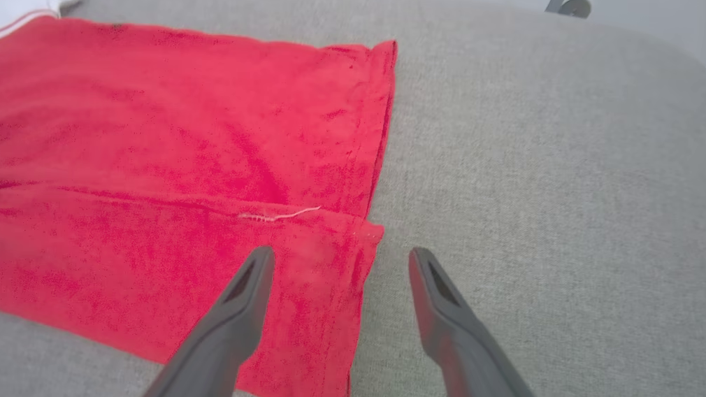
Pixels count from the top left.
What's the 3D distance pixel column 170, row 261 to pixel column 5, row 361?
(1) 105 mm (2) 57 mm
1
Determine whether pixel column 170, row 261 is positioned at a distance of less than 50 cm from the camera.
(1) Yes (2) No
1
